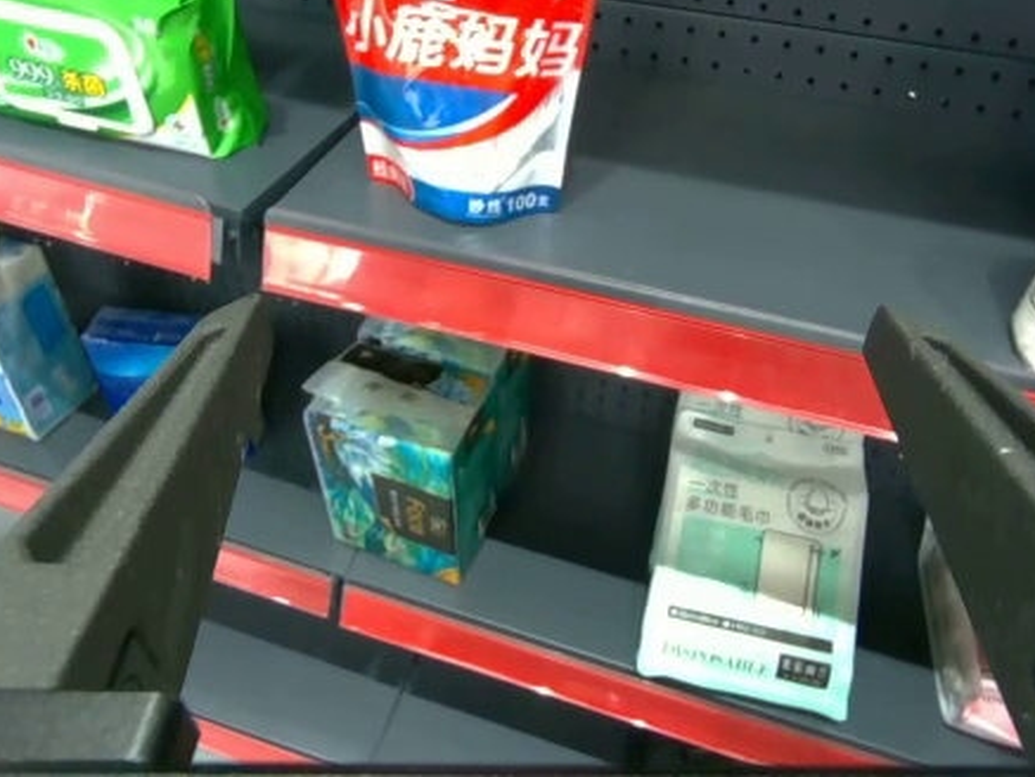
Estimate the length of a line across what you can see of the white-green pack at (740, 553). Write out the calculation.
Actual size ~ 17.0 cm
Edge pixels: (654, 540), (860, 572)
Apparent size = sqrt((860 - 654)**2 + (572 - 540)**2) = 208 px
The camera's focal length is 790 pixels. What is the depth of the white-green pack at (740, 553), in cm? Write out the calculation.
Distance from the camera = focal length * actual size / apparent size = 790 * 17.0 / 208 = 64.6 cm
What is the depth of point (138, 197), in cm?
44.9
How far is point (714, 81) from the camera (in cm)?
58.9
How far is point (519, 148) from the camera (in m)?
0.42
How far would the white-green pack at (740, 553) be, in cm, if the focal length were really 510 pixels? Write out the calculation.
Distance from the camera = focal length * actual size / apparent size = 510 * 17.0 / 208 = 41.7 cm
